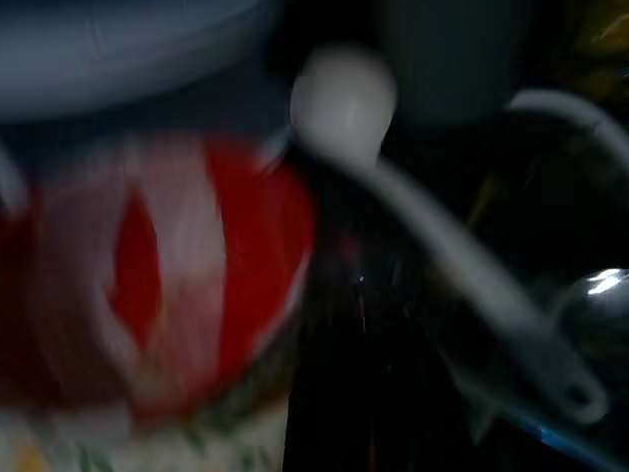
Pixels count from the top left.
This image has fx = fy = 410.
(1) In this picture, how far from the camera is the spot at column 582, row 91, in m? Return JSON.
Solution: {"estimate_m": 0.346}
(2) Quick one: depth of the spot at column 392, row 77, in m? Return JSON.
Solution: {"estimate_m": 0.306}
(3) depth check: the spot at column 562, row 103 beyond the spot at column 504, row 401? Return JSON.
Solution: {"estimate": true}
